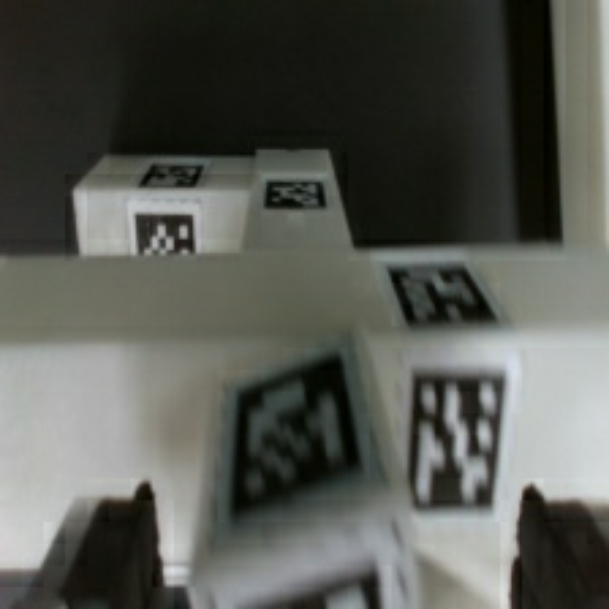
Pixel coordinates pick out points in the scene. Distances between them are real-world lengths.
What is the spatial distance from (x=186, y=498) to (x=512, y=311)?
3.05 inches

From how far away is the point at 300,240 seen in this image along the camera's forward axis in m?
0.128

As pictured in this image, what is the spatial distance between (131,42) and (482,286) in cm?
13.9

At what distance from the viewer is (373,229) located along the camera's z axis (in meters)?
0.190

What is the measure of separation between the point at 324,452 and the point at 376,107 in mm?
126

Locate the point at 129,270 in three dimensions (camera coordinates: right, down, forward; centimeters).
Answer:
(-4.3, -0.4, 10.3)

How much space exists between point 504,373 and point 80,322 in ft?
0.299

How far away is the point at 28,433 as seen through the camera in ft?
0.290

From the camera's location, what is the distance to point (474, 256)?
0.115 meters

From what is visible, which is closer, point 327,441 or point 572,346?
point 327,441

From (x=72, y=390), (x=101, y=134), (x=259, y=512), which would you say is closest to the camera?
(x=259, y=512)

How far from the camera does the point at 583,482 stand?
0.337ft

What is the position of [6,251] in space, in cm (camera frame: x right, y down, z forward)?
(-12.8, -1.1, 18.3)

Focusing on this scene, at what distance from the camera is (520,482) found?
102mm

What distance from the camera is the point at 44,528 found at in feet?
0.297

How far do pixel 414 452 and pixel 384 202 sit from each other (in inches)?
3.96

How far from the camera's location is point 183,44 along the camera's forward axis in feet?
0.556

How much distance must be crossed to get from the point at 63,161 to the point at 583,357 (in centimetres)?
18.4

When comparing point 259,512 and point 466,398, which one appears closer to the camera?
point 259,512

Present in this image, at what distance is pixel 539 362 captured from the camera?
9.6 centimetres

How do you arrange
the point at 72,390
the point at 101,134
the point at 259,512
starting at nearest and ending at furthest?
the point at 259,512
the point at 72,390
the point at 101,134

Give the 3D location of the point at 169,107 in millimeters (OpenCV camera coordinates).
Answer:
(-56, -44, 174)

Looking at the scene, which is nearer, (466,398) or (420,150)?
(466,398)
